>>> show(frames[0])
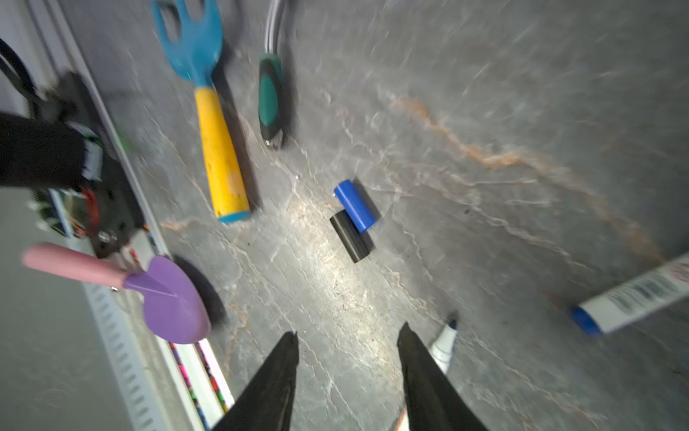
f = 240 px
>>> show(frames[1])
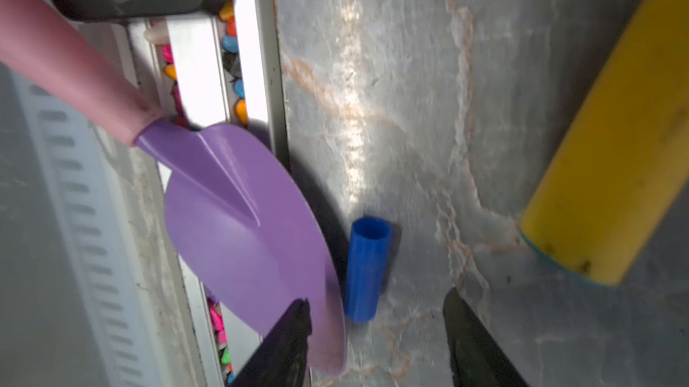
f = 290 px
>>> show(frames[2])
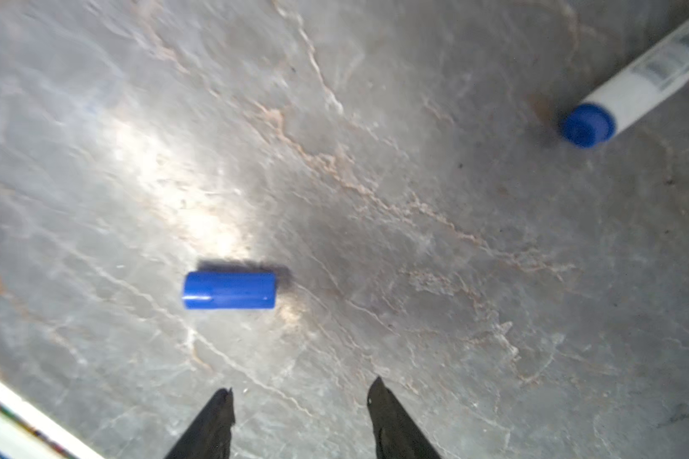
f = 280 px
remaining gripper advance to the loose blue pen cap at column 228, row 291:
1.1 inches
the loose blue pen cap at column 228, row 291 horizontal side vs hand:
left
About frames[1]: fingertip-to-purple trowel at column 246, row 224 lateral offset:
2.1 inches left
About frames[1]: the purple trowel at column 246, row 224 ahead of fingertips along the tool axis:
1.3 inches
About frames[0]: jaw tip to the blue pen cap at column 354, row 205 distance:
3.4 inches
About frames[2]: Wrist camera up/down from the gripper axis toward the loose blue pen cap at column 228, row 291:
up
